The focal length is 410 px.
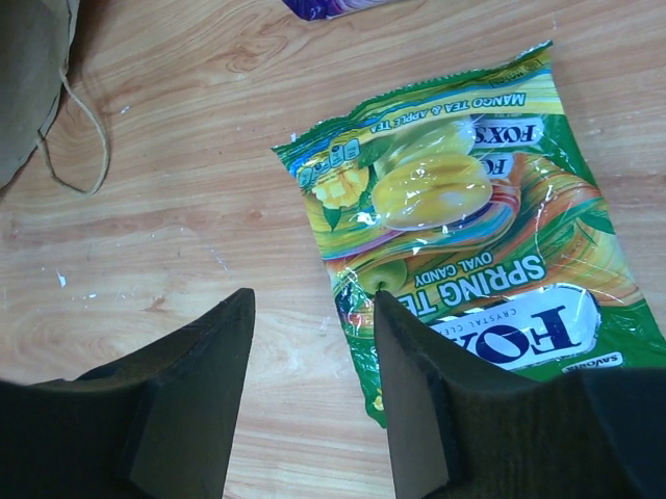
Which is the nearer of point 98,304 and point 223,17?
point 223,17

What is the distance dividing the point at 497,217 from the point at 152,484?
0.156 metres

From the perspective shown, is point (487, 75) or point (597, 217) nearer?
point (597, 217)

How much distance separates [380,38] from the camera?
0.711ft

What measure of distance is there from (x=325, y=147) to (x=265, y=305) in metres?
0.108

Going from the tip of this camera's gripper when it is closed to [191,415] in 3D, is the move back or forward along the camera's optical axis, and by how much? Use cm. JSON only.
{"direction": "back", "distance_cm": 6.4}

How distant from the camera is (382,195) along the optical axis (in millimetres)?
189

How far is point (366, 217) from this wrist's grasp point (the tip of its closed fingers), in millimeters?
60

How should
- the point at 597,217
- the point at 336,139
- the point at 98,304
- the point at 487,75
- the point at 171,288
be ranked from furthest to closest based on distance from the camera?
1. the point at 98,304
2. the point at 171,288
3. the point at 336,139
4. the point at 487,75
5. the point at 597,217

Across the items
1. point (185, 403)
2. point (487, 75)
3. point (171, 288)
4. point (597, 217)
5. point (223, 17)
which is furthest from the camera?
point (171, 288)

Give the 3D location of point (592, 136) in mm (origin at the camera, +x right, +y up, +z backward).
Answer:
(117, 49, -178)

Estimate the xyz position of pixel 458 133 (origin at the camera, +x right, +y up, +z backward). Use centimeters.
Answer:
(5.6, 4.9, -17.6)

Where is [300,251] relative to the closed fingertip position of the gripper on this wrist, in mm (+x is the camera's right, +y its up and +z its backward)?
(-12, 17, -96)

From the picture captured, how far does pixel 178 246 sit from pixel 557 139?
0.240m

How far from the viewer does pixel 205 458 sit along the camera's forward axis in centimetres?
9.5

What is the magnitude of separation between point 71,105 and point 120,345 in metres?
0.201

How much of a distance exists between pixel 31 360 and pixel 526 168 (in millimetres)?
440

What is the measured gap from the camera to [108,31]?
0.306 metres

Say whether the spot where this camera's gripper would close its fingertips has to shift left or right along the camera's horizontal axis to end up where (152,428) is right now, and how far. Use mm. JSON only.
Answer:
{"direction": "left", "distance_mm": 23}

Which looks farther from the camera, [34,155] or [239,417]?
[34,155]

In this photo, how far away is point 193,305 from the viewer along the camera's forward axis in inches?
11.22

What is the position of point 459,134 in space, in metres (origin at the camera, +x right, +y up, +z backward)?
(0.056, 0.049, -0.175)

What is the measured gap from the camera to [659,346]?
0.501 ft

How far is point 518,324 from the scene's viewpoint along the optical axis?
0.561ft

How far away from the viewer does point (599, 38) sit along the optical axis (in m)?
0.175

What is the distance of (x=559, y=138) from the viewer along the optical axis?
0.161m

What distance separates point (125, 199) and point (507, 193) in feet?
0.885
